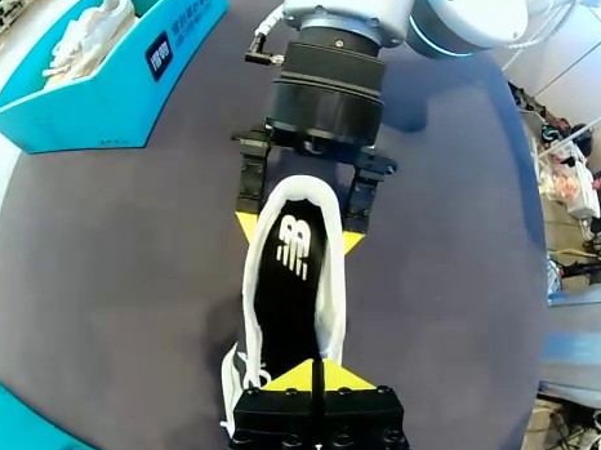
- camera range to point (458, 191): 33.2 cm
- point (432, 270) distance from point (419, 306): 4.7 cm
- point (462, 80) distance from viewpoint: 41.1 cm
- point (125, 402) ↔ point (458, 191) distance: 50.7 cm
